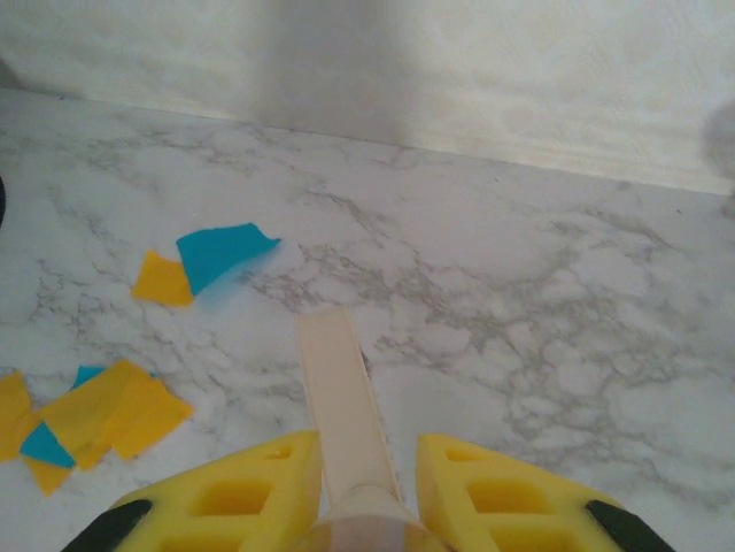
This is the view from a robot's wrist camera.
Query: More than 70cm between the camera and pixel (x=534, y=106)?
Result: nope
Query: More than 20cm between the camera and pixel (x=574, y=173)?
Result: yep
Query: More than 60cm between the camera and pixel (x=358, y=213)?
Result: nope
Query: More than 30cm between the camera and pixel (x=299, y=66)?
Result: yep
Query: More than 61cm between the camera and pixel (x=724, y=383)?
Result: nope
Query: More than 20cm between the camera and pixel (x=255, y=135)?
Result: yep
